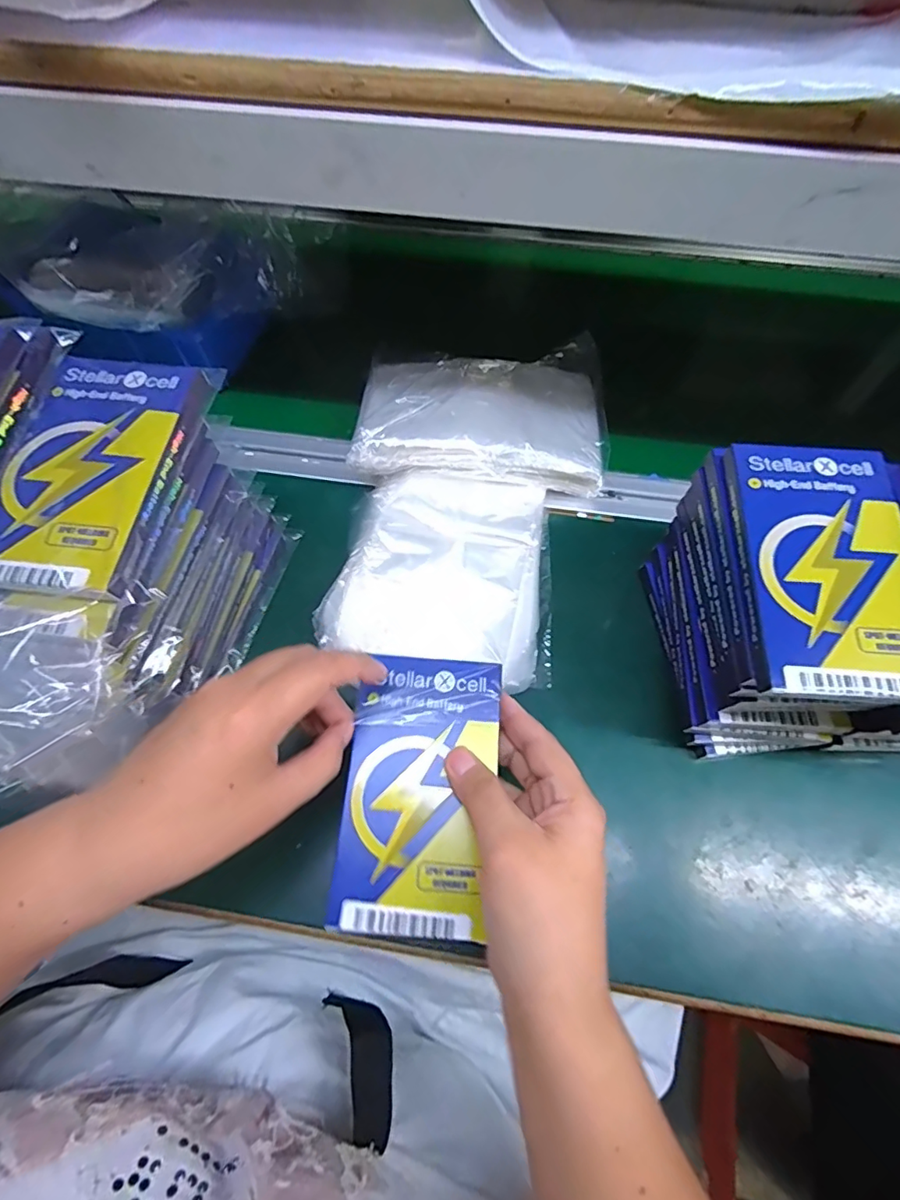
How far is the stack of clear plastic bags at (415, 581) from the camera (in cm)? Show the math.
Edges: (314, 615), (540, 614)
Real size ~ 15.8 cm
Size in pixels = sqrt((540 - 314)**2 + (615 - 614)**2) = 226 px
Focal length ~ 520 px
Depth = focal length * real size / size in pixels = 520 * 15.8 / 226 = 36.4 cm
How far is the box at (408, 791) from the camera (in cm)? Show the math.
Edges: (426, 659), (404, 939)
Real size ~ 14.3 cm
Size in pixels = sqrt((426 - 404)**2 + (939 - 659)**2) = 281 px
Depth = focal length * real size / size in pixels = 520 * 14.3 / 281 = 26.5 cm
